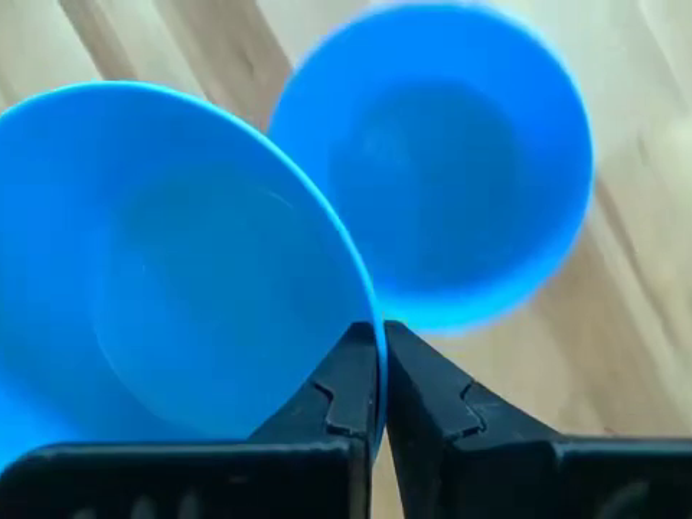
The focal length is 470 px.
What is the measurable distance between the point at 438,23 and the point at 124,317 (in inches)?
5.78

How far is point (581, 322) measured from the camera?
22.0cm

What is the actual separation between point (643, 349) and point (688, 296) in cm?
3.0

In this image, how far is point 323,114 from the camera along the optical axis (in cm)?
20.2

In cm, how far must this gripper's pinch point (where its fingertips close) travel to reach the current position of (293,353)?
4.0

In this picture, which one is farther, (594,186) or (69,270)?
(594,186)

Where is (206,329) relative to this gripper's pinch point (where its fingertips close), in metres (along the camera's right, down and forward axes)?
(-0.052, 0.002, 0.038)

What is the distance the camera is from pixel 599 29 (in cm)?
19.9

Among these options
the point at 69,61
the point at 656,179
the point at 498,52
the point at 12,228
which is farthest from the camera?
the point at 69,61

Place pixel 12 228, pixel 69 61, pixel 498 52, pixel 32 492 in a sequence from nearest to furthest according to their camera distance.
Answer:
1. pixel 32 492
2. pixel 12 228
3. pixel 498 52
4. pixel 69 61

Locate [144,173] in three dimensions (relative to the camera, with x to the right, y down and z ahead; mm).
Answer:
(-56, -24, 133)

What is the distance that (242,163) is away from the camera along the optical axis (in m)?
0.126

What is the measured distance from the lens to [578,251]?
0.215 metres

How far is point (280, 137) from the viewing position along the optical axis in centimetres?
18.5

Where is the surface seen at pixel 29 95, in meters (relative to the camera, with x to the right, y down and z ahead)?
(-0.167, -0.086, 0.249)

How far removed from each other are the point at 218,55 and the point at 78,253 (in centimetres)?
12.9

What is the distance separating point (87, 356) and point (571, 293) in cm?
19.8

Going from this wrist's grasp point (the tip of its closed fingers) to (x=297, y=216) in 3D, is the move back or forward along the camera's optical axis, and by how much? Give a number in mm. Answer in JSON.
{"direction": "forward", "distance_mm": 22}

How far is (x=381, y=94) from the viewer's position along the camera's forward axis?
21.1 centimetres

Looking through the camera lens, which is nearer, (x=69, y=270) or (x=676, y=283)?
(x=69, y=270)

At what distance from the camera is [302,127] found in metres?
0.195

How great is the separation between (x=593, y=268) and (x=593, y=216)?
0.023 meters

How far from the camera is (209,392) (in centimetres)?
15.0

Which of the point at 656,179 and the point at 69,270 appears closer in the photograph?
the point at 69,270

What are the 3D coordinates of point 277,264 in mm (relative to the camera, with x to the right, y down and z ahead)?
(-20, 1, 137)

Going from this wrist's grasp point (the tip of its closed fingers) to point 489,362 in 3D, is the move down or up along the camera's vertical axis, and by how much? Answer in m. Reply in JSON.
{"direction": "down", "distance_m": 0.030}

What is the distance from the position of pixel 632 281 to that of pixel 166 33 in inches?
9.65
